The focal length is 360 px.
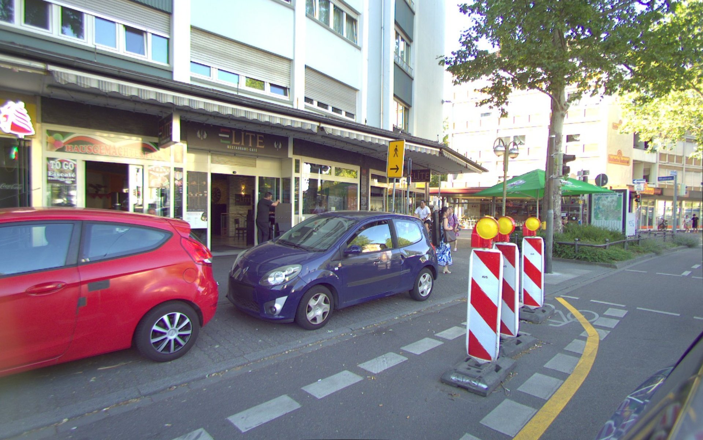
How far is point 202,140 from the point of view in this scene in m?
9.38

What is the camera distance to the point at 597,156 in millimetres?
29443

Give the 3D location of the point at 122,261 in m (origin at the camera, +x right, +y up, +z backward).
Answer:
(-2.07, -0.40, -3.34)

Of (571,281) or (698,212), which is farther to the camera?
(698,212)

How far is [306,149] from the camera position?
11.7 metres

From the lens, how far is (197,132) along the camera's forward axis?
9308mm

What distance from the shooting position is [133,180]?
8447mm

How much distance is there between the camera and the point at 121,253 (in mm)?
3368

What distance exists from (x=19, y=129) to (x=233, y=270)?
562cm

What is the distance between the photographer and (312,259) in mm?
4658

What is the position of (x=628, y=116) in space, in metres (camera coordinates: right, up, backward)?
(20.86, 7.04, -26.87)

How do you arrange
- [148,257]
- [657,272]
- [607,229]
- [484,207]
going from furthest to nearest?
[484,207]
[607,229]
[657,272]
[148,257]

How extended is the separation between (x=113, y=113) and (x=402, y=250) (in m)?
7.07

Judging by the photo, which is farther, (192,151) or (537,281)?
(192,151)

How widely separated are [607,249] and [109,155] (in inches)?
528

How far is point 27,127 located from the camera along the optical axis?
7.09 meters

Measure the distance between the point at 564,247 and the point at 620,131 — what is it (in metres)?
25.4

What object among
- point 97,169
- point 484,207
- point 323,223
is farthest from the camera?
point 484,207

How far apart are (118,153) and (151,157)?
673mm

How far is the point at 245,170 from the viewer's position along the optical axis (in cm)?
1099

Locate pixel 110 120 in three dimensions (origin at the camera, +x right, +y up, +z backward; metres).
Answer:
(-5.26, 2.03, -8.07)

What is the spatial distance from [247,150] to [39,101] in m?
4.50

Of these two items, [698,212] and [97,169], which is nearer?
[97,169]
